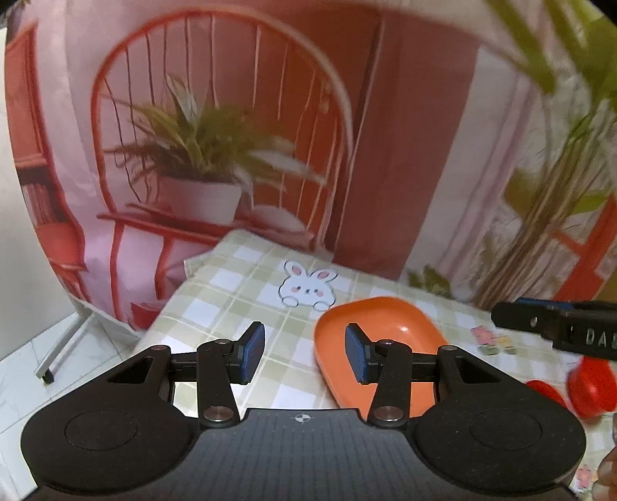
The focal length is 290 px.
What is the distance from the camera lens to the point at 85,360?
27.62 inches

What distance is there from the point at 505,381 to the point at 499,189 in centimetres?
33.3

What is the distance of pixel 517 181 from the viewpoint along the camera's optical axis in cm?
28.5

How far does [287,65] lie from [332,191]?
17.5 centimetres

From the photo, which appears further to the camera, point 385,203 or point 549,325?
point 385,203

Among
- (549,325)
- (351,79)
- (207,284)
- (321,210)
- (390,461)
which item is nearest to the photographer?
(390,461)

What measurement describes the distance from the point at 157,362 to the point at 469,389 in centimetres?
9.2

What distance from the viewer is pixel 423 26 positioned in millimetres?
201

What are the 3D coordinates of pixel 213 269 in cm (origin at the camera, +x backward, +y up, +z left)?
(-36.9, -1.2, 12.0)

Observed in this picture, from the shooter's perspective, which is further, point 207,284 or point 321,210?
point 321,210

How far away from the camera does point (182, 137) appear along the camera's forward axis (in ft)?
1.136

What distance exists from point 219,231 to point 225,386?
16.70 inches

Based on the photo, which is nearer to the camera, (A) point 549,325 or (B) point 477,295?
(A) point 549,325

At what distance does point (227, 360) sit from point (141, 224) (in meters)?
0.491

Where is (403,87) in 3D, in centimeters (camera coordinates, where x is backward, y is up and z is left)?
(-25.5, 18.6, -10.6)

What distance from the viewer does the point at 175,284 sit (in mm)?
502

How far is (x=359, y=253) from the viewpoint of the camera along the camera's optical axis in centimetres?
43.8

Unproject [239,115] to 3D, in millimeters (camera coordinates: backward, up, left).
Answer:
(-316, 179, 79)

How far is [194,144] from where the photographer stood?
354 millimetres

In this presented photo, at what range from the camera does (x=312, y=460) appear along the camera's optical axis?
0.046 m

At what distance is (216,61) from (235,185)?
18.1 centimetres

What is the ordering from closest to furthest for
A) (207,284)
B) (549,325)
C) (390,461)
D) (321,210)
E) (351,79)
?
(390,461), (549,325), (351,79), (207,284), (321,210)

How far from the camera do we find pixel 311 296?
0.356 metres
